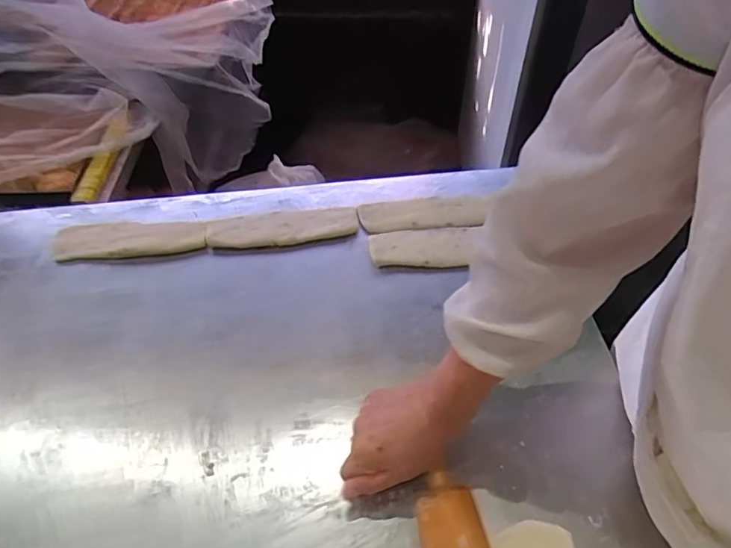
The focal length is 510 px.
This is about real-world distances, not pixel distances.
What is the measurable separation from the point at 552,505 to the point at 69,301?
607 millimetres

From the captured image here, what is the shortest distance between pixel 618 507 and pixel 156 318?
549 millimetres

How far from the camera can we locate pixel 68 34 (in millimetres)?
920

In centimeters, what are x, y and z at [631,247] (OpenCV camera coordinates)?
(18.5, -1.8, 34.9)

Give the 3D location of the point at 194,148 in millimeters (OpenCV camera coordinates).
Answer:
(-354, -259, 1055)

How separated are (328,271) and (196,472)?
0.28 meters

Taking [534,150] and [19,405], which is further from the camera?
[19,405]

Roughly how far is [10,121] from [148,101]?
0.23 m

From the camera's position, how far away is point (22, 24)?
0.93 m

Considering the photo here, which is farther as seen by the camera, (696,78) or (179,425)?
(179,425)

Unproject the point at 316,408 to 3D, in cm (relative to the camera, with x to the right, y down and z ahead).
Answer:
(-5.3, 14.6, 55.0)

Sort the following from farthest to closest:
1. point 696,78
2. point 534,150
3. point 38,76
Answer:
1. point 38,76
2. point 534,150
3. point 696,78

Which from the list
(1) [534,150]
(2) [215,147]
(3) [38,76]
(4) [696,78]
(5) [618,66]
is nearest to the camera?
(4) [696,78]

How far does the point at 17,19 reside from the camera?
93.7cm

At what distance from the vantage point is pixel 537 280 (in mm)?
355

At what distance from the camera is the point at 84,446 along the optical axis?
0.53m

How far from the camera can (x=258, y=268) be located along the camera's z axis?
0.67 meters

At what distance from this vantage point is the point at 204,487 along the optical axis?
496 millimetres

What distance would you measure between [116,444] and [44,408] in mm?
99

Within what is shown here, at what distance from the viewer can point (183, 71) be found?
0.93 metres

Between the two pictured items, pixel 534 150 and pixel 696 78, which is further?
pixel 534 150

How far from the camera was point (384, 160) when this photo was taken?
4.986ft

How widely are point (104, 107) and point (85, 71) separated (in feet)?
0.28
